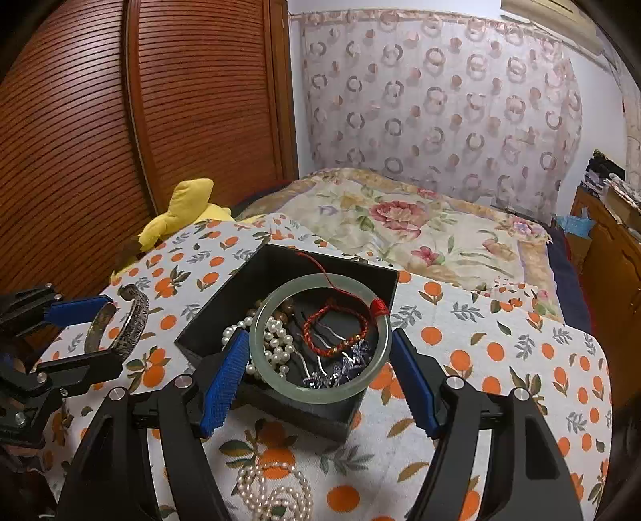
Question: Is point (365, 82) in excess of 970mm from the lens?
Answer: Yep

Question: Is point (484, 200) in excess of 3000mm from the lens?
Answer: Nope

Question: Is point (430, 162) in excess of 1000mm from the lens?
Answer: Yep

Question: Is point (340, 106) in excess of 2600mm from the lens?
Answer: Nope

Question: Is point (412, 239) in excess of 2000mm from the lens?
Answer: Nope

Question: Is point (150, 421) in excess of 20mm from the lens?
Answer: Yep

